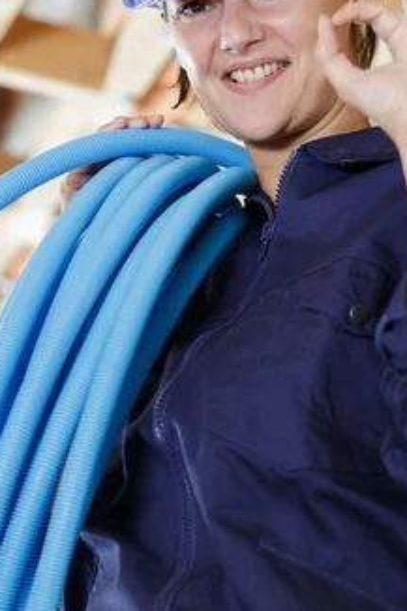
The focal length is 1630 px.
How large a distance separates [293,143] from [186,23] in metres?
0.16

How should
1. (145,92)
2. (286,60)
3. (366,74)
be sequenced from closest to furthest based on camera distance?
(366,74) < (286,60) < (145,92)

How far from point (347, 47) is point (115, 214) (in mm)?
287

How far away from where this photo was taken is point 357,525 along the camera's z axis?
4.22 feet

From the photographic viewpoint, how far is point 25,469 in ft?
5.07

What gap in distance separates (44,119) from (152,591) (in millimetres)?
2584

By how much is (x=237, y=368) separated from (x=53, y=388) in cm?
25

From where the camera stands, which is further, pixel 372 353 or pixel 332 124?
pixel 332 124

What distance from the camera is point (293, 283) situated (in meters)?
1.40

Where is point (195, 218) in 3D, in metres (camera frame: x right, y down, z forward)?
(-0.01, -0.08, 1.56)

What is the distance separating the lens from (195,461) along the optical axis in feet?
4.40

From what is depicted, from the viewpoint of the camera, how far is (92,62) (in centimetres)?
326

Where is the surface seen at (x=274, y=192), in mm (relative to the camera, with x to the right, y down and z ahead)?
(72, -115, 1654)

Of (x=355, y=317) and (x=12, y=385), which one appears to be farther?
(x=12, y=385)

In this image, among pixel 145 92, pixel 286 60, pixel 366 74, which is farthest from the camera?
pixel 145 92

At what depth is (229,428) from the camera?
1334 mm

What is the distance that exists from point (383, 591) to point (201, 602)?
14cm

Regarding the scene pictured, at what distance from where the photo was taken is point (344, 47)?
1588 mm

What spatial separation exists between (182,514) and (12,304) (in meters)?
0.31

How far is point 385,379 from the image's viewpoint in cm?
125

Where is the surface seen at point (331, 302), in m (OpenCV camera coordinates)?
(0.10, 0.00, 1.34)

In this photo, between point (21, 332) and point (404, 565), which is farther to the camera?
point (21, 332)

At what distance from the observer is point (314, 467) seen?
4.25 feet
